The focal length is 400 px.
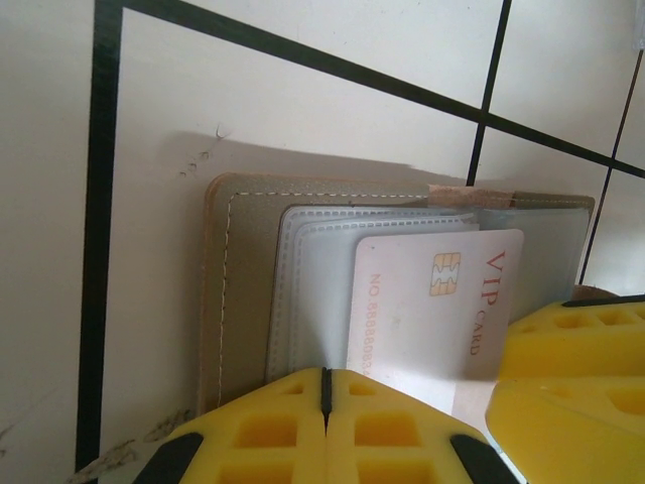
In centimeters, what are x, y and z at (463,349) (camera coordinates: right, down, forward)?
(4.1, 3.0, 11.4)

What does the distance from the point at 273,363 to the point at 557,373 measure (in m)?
0.089

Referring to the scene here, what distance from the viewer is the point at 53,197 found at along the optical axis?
0.063 meters

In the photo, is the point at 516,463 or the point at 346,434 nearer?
the point at 346,434

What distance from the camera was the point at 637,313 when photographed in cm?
12.3

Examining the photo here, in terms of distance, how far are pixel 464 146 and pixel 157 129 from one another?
0.279 feet

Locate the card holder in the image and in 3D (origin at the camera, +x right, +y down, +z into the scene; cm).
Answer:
[242, 282], at (-1.5, 0.7, 7.7)

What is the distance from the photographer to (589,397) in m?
0.088

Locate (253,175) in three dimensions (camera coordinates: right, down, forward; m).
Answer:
(-0.013, -0.013, 0.078)

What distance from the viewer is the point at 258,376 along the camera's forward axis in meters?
0.084

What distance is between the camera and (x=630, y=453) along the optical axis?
0.076 metres

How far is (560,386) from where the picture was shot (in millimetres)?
94

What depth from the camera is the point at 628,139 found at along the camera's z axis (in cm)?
18.0

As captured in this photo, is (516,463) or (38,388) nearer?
(38,388)

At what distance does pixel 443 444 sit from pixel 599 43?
16.0 cm

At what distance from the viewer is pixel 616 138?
0.566ft

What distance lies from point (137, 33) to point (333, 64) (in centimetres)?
3.9
